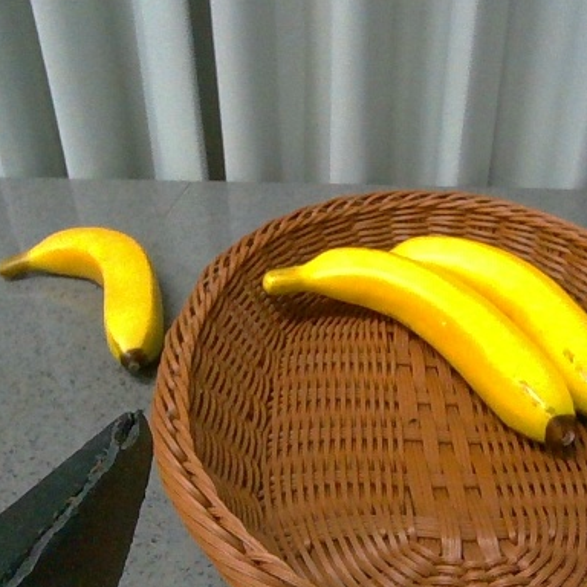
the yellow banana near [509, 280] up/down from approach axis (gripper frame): 0.108 m down
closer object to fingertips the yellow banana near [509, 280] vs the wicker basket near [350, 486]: the wicker basket
